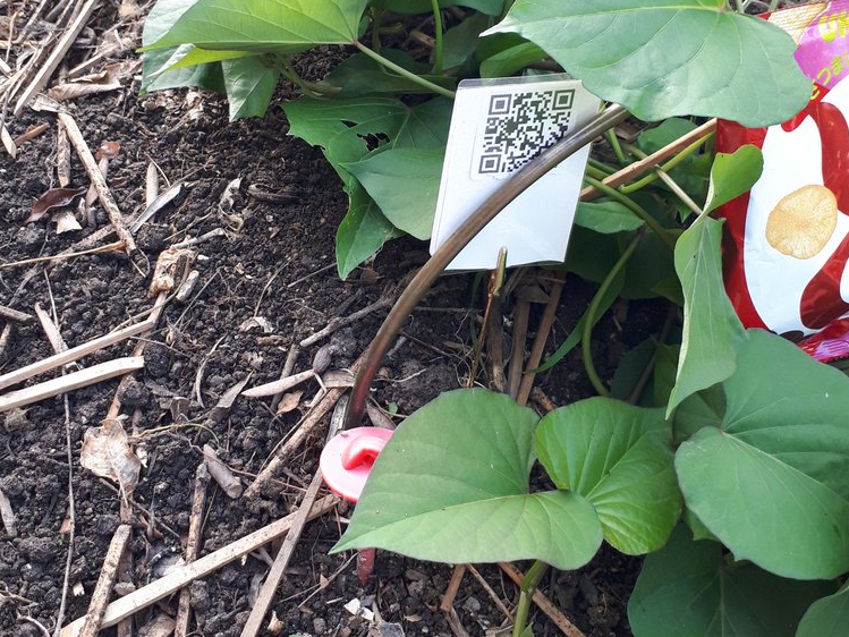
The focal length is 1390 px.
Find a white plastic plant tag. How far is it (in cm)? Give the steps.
Pixel: (501, 153)
Edge pixels: (489, 269), (532, 77)
Apparent span = sqrt((532 - 489)**2 + (269 - 77)**2) = 197 px
True span ~ 9.9 cm
Distance = focal length * true span / apparent span = 1390 * 9.9 / 197 = 69.9 cm
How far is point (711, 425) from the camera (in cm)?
68.5
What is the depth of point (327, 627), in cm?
71.3
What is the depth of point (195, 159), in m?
0.888
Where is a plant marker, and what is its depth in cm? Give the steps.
Pixel: (354, 473)
Edge pixels: (351, 426), (361, 586)
Apparent span = sqrt((361 - 351)**2 + (586 - 426)**2) = 160 px
True span ~ 8.0 cm
Distance = focal length * true span / apparent span = 1390 * 8.0 / 160 = 69.5 cm
